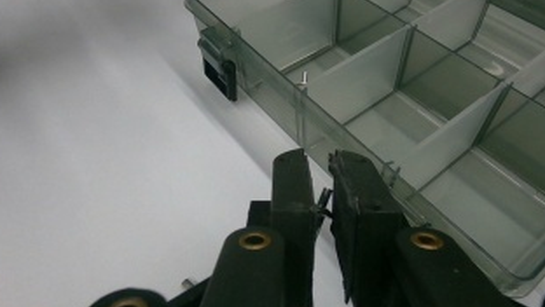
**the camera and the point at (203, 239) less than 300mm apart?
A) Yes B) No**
A

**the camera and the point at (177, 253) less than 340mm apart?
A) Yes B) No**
A

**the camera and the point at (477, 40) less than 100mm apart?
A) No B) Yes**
A

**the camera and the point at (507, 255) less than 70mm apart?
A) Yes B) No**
B

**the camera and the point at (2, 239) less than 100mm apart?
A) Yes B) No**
B

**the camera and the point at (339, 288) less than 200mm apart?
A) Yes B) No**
A

